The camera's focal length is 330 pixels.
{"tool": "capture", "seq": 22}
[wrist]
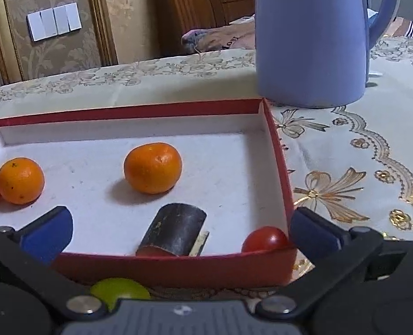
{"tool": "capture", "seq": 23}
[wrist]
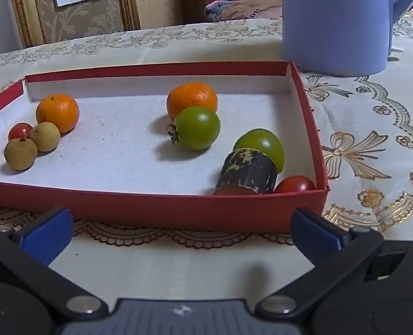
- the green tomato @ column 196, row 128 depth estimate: 24.6 cm
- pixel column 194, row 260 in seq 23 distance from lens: 18.2 cm
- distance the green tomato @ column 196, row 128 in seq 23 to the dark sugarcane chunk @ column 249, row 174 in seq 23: 7.5 cm
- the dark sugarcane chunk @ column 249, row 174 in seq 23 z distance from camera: 18.6 cm
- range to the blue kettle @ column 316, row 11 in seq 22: 32.7 cm
